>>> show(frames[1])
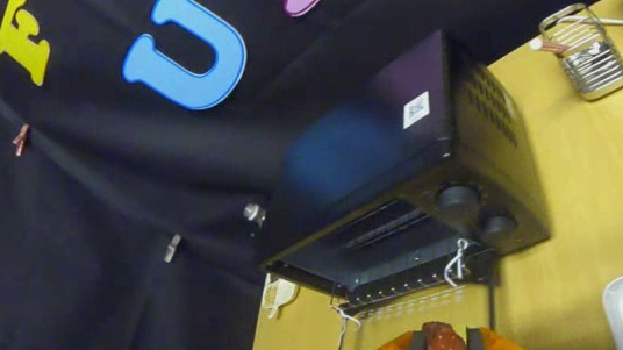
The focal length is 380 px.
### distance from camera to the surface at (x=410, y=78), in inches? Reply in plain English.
The surface at (x=410, y=78) lies at roughly 14.9in from the camera.

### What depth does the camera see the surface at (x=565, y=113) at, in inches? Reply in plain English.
From where the picture was taken, the surface at (x=565, y=113) is about 15.6in away.

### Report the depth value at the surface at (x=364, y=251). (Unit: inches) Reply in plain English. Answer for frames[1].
Seen from the camera, the surface at (x=364, y=251) lies at a depth of 21.9in.

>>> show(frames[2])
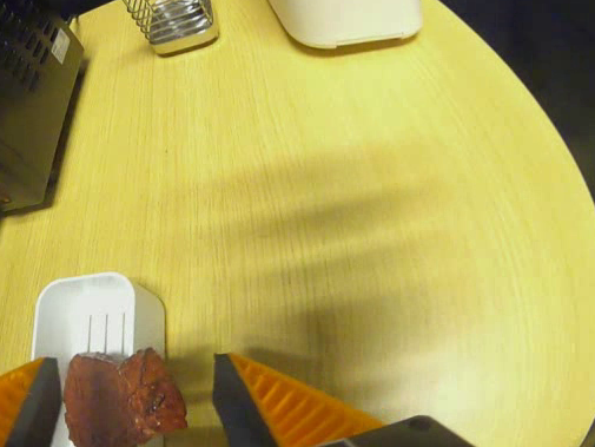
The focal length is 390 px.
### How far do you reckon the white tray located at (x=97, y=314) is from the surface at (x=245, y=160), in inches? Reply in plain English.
The distance of the white tray located at (x=97, y=314) from the surface at (x=245, y=160) is about 6.5in.

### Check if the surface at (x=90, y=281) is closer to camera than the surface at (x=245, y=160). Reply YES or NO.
YES

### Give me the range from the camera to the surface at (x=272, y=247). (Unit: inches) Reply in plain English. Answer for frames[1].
The range from the camera to the surface at (x=272, y=247) is 17.3in.

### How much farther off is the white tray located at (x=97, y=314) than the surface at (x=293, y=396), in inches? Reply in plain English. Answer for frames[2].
From the viewpoint, the white tray located at (x=97, y=314) is farther than the surface at (x=293, y=396) by approximately 4.3in.

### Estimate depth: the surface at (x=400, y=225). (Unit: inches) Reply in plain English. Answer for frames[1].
Judging by eye, the surface at (x=400, y=225) is 19.4in from the camera.

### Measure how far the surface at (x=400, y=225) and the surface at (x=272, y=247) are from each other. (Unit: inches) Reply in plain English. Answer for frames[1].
The distance from the surface at (x=400, y=225) to the surface at (x=272, y=247) is 6.9in.

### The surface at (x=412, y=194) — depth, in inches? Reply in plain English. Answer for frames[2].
The surface at (x=412, y=194) has a depth from the camera of 10.0in.

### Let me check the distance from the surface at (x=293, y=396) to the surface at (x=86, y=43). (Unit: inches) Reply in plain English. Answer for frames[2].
Taking depth into account, the surface at (x=293, y=396) and the surface at (x=86, y=43) are 20.0in apart.

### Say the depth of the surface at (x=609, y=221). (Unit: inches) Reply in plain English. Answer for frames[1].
Relative to the camera, the surface at (x=609, y=221) sits at a depth of 11.0in.

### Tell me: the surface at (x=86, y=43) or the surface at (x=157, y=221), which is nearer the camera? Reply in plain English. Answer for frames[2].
Looking at the surface at (x=86, y=43) and the surface at (x=157, y=221), what sits nearer the lens is the surface at (x=157, y=221).

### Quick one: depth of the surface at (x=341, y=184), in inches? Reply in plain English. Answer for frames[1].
The surface at (x=341, y=184) appears at a camera distance of 14.7in.

